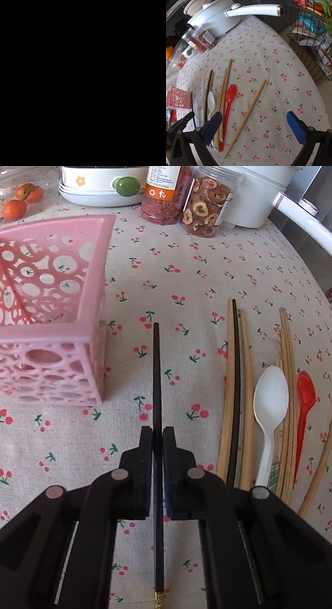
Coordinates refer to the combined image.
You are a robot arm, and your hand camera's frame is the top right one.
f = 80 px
distance from camera to the lone wooden chopstick at (246, 117) - 16 cm
nearest pick (the red spoon at (229, 102), point (209, 121)) - Point (209, 121)
nearer the camera, point (210, 101) or point (288, 61) - Point (288, 61)
point (276, 137) z distance from camera - 12 cm
point (216, 103) vs point (287, 89) closest - Point (287, 89)
point (315, 119) depth (from camera) - 10 cm
